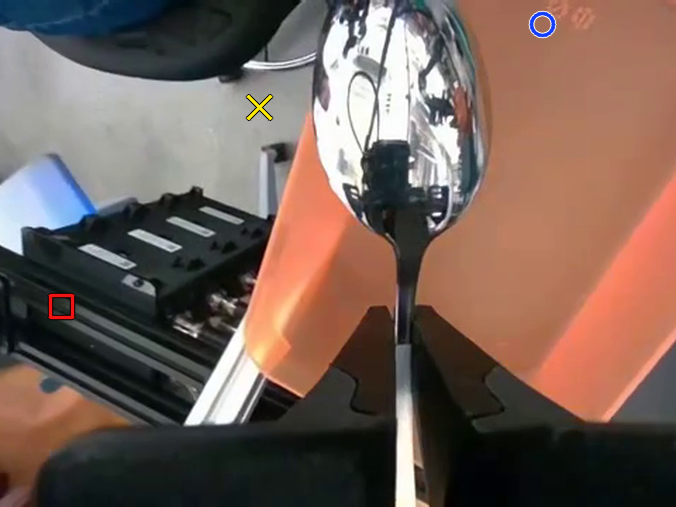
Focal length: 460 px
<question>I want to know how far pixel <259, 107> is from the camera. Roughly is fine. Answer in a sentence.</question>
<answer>From where the picture was taken, pixel <259, 107> is about 108 cm away.</answer>
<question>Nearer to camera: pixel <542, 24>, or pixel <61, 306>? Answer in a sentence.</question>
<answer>Between pixel <542, 24> and pixel <61, 306>, the one that comes first in depth is pixel <542, 24>.</answer>
